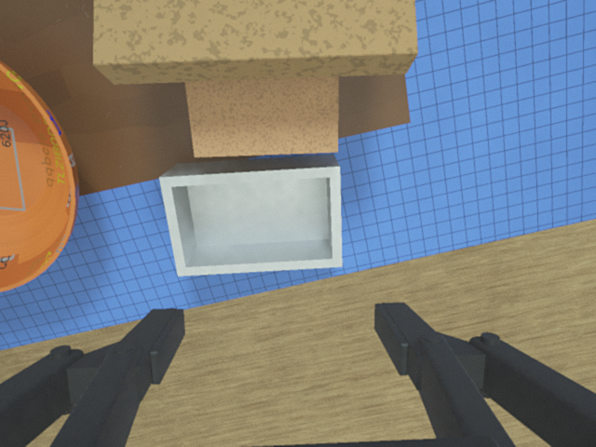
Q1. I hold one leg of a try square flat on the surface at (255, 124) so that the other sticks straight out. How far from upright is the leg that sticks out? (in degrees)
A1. 0°

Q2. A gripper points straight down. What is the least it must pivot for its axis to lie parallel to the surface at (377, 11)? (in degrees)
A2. 65°

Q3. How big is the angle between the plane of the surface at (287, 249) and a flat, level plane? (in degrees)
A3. 90°

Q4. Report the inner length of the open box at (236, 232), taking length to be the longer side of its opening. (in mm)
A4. 109 mm

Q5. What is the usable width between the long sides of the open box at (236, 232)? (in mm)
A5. 62 mm

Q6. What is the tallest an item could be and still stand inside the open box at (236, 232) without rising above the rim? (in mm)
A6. 37 mm

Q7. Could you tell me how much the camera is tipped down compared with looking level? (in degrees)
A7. 69°

